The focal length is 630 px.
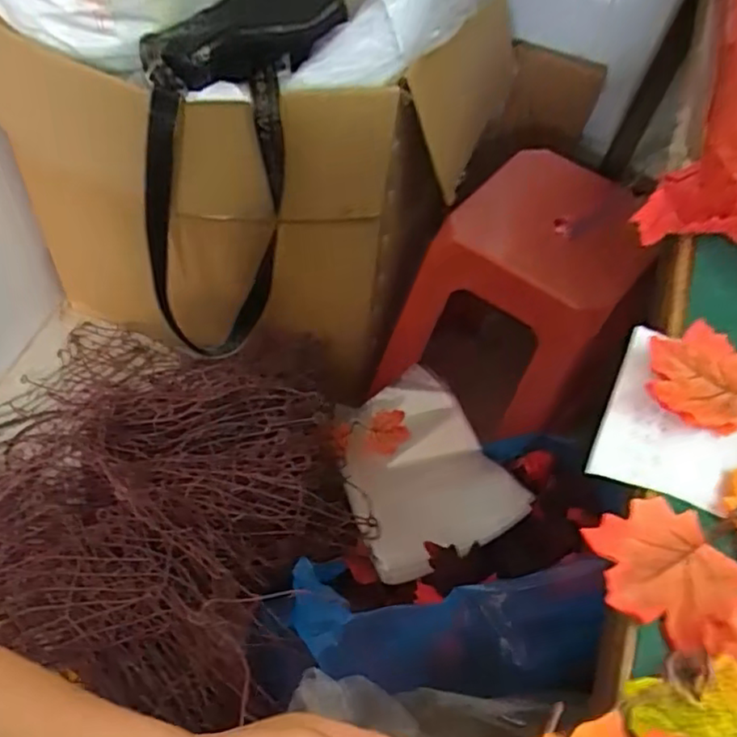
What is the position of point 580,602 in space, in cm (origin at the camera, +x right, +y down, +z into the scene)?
(25.8, 29.3, 76.5)

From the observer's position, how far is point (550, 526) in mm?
916

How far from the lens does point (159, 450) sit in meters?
1.045

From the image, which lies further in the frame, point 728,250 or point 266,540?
point 266,540

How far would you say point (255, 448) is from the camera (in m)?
1.056

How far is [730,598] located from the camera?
0.383m

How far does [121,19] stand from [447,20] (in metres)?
0.392

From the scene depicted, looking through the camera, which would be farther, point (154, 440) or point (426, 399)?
point (426, 399)

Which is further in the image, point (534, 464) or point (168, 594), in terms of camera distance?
point (534, 464)

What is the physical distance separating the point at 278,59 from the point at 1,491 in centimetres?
79.1

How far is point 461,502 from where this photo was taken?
970 millimetres

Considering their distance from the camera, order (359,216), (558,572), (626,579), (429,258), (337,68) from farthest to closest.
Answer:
(429,258) > (359,216) > (337,68) > (558,572) > (626,579)

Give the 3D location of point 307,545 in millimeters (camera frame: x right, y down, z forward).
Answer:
(-94, 274, 921)

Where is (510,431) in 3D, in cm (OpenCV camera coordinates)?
(23.1, 12.1, 109.6)

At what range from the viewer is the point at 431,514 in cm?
97.0

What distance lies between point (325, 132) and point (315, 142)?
0.059 ft

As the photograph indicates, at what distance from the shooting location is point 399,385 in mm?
1185

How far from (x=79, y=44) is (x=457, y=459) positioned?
0.784 meters

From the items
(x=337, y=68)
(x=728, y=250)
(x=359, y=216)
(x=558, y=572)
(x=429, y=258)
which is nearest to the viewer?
(x=728, y=250)

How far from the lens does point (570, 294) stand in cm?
96.8

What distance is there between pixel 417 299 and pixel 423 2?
40.3 cm

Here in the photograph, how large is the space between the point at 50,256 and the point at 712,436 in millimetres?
1236

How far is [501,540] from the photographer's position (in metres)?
0.898
